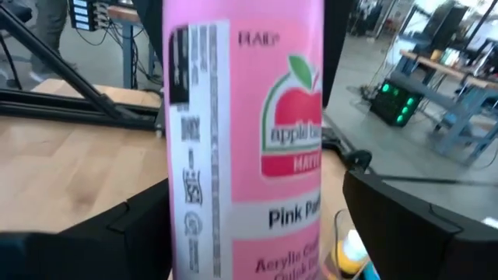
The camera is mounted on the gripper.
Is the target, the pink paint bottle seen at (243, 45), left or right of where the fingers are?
Left.
